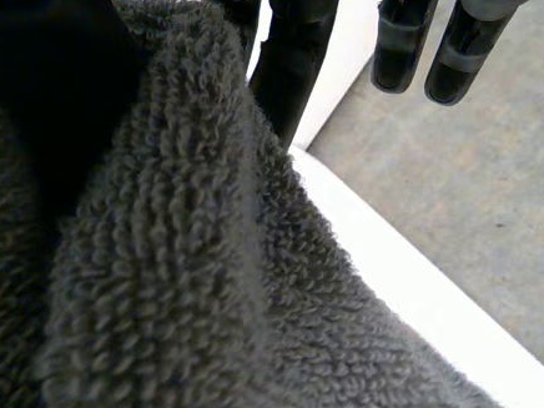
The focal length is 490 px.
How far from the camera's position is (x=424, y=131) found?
797 mm

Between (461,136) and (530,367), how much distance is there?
0.341 m

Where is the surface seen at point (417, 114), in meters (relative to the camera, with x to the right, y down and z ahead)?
(0.231, -0.143, 0.814)

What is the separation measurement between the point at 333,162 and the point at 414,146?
152 millimetres

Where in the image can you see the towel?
(220, 379)

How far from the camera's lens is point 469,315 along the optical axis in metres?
0.607

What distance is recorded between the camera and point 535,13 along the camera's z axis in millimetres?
727

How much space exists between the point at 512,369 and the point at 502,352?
3.5 cm

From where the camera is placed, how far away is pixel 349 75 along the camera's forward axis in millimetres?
877

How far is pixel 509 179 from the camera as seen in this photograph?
69.7cm

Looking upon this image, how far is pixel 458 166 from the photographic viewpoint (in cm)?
74.9

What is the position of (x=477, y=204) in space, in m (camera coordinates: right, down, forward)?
(0.290, 0.001, 0.718)

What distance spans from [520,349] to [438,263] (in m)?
0.162

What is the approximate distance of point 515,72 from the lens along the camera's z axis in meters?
0.727

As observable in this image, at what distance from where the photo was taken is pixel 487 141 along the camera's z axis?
730 millimetres
